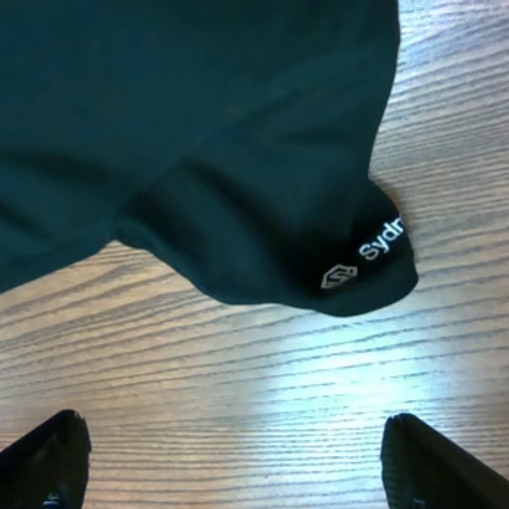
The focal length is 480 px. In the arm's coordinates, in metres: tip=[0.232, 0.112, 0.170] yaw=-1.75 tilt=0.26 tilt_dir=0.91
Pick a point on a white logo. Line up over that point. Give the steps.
White logo: pixel (365, 253)
Where the gripper would land: (308, 233)
Error right in the image ≈ 0.028 m
Error up in the image ≈ -0.005 m
Image right, in the arm's axes = (cos(yaw), sin(yaw)) = (cos(-1.75), sin(-1.75)) = (-0.178, -0.984)
Image up, in the arm's axes = (-sin(yaw), cos(yaw)) = (0.984, -0.178)
Move = error right × image right + error up × image up = 0.028 × (-0.178, -0.984) + (-0.005) × (0.984, -0.178) = (-0.010, -0.027) m
New position = tip + move = (0.232, 0.112) + (-0.010, -0.027) = (0.222, 0.085) m
Length of the move = √((-0.010)² + (-0.027)²) = 0.029 m
Lined up already (within 0.02 m)? 0.029 ≥ 0.02, so no
